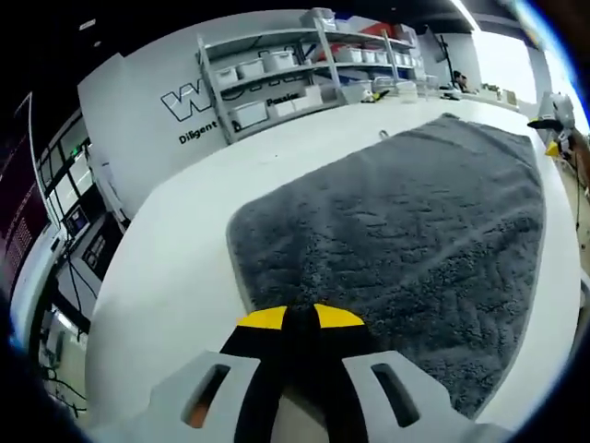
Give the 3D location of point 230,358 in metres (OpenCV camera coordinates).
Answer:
(-0.029, 0.059, 0.065)

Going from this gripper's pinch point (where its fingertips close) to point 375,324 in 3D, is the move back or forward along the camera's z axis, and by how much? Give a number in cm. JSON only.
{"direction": "back", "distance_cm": 2.7}

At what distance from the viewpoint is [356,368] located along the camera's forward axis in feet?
0.202

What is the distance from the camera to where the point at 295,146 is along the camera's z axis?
1.591 feet

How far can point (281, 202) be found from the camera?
23.3cm

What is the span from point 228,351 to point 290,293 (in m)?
0.070

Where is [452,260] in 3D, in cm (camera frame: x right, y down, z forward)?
(11.2, 2.9, 10.8)

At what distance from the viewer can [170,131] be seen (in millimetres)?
1897

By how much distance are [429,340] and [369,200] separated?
144 millimetres

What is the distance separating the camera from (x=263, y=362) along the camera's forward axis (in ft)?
0.209

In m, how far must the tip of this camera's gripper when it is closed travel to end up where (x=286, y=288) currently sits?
0.015

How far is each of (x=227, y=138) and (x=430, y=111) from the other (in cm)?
235.3

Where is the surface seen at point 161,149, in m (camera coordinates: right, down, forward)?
(-1.741, -0.906, 1.921)

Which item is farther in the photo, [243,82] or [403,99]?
[243,82]

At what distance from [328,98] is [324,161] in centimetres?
265.6

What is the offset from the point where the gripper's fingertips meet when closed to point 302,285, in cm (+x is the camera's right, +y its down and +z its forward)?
(0.5, -0.4, 1.1)

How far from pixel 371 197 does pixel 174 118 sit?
104.69 inches

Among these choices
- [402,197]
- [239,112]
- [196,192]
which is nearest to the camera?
[402,197]

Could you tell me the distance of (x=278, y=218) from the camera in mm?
209

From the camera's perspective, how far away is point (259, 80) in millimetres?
2173

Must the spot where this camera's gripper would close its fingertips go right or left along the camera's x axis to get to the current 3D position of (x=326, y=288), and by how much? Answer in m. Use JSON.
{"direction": "right", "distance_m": 0.022}

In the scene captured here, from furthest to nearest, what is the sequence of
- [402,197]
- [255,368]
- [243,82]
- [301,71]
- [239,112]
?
1. [301,71]
2. [239,112]
3. [243,82]
4. [402,197]
5. [255,368]

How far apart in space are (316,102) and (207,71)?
1.471 metres

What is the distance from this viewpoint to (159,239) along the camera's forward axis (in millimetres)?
287

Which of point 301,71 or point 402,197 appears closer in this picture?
point 402,197

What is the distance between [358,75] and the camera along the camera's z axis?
283.2cm
